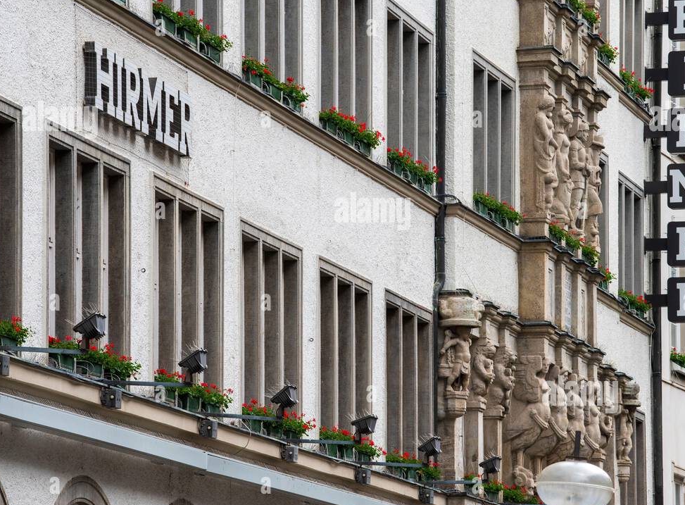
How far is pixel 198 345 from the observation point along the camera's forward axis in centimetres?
2221

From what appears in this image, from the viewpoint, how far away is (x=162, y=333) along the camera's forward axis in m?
21.7

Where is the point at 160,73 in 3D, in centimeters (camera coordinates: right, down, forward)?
(-159, -156, 2142)

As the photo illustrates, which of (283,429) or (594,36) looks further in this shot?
(594,36)

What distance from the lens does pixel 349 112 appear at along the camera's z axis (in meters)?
26.5

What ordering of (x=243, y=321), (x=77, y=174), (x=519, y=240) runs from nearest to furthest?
(x=77, y=174) < (x=243, y=321) < (x=519, y=240)

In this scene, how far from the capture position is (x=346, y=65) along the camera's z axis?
2657cm

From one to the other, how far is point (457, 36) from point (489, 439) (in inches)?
197

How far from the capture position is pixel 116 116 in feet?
66.7

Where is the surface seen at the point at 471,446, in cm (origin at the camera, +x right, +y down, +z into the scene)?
(156, 234, 2968)

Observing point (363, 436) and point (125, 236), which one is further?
point (363, 436)

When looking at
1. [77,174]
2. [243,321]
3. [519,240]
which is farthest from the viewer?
[519,240]

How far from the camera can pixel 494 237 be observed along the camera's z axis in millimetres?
30604

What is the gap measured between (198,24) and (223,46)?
2.20ft

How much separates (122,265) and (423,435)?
8.45 meters

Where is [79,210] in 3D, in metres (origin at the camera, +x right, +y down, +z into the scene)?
(-2.15, -0.35, 20.10)

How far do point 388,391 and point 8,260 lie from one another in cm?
961

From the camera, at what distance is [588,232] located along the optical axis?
34.7m

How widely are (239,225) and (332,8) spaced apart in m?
3.86

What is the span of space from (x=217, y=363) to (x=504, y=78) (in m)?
10.1

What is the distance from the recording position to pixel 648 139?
40.1 meters

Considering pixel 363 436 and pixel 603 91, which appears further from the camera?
pixel 603 91

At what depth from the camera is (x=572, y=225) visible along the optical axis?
3340 cm
